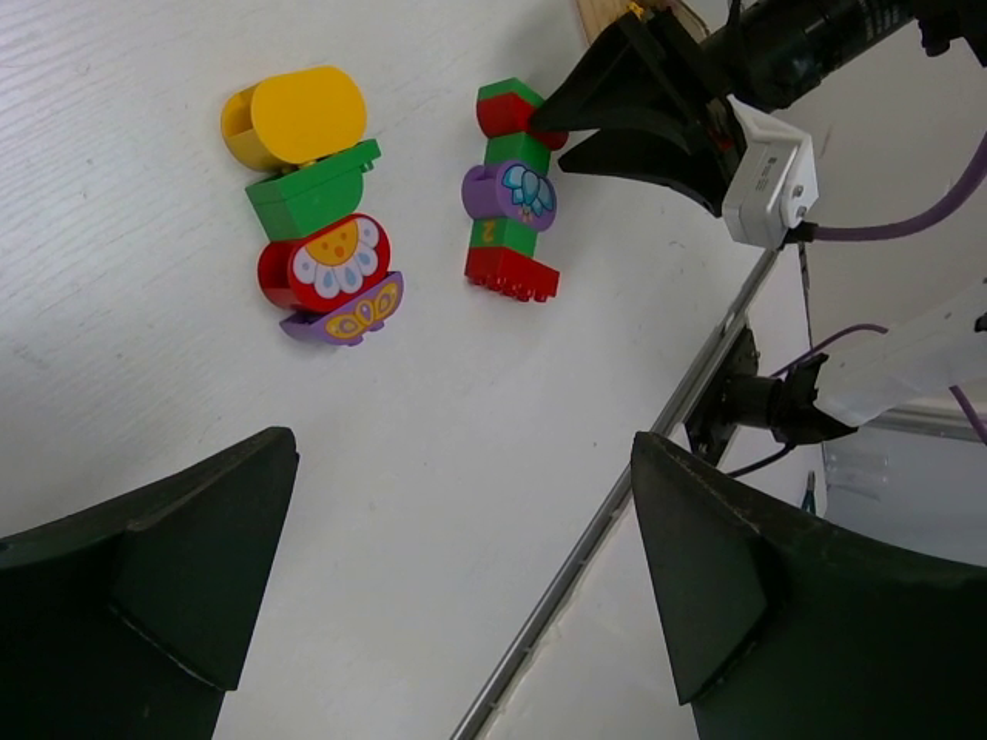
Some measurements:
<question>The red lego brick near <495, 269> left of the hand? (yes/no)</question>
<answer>no</answer>
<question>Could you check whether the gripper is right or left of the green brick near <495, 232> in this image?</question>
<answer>left</answer>
